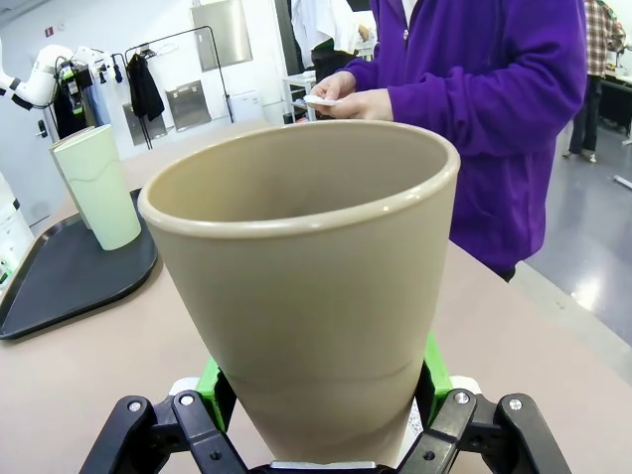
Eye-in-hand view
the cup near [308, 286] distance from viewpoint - 6.4 cm.
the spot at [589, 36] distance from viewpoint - 200.9 cm.
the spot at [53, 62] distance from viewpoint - 70.7 cm.
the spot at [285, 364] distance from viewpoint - 7.7 cm.
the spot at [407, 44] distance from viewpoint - 49.8 cm.
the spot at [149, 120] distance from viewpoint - 345.8 cm.
